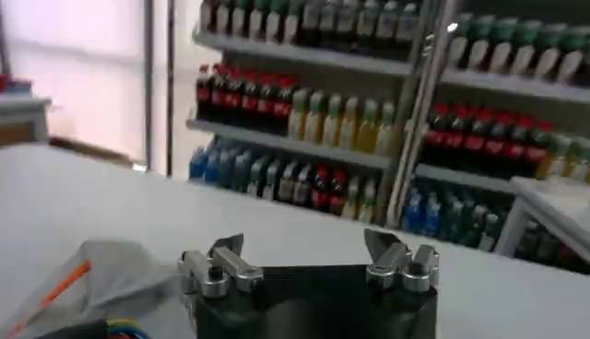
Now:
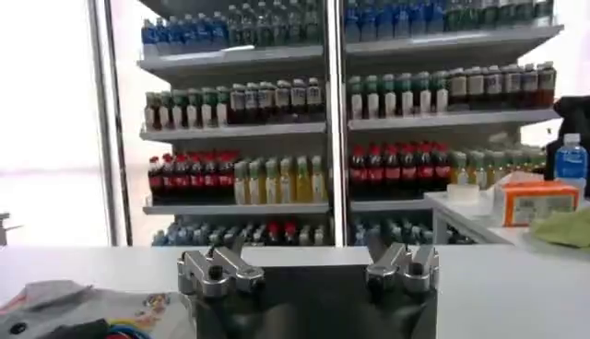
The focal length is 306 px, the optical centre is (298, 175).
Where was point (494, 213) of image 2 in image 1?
out of view
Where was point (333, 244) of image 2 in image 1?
[387, 206]
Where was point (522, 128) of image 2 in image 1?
out of view
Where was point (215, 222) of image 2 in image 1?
[258, 149]
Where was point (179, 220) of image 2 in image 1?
[219, 139]
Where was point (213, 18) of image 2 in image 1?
out of view
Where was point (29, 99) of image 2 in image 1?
out of view
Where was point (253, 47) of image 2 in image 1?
out of view
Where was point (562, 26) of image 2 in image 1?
out of view
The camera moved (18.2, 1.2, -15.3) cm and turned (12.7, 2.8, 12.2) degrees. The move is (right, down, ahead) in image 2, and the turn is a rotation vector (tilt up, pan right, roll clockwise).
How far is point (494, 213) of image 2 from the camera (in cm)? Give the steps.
In image 1: out of view, so can't triangulate
Estimated depth ≈ 75.7 cm
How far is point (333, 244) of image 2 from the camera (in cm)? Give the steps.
In image 1: (387, 206)
Lens distortion: small
Corrected for the turn = (387, 206) rotated by (-12.7, -2.8, -12.2) degrees = (386, 257)
Disparity in x = 386 − 333 = 53 px
Pixels from centre = 386 − 298 = 88 px
Depth = (focal length × move right − pixels from centre × move ahead) ÷ disparity = (306 × 18.2 − 88 × (-15.3)) ÷ 53 = (5569.2 − (-1346.4)) ÷ 53 = 6915.6 ÷ 53 = 130.5 cm
